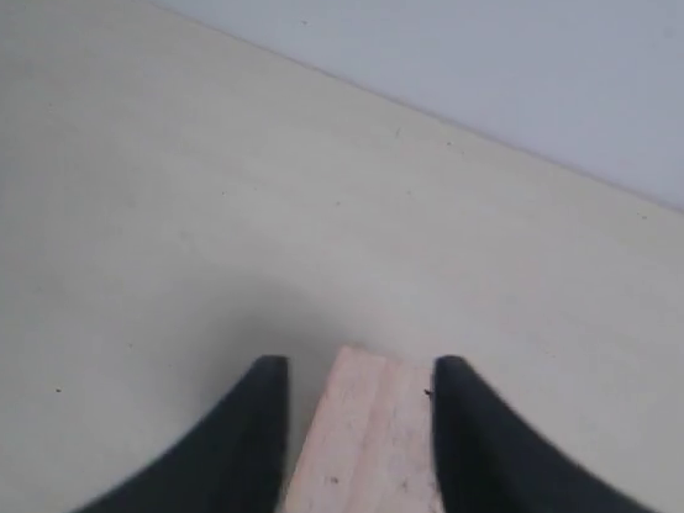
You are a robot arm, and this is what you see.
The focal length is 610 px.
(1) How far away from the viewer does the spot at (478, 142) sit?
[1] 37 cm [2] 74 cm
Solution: [1] 37 cm
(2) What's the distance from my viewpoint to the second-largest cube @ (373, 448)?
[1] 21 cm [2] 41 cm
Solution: [1] 21 cm
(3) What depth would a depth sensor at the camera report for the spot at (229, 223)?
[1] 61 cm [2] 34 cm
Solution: [2] 34 cm
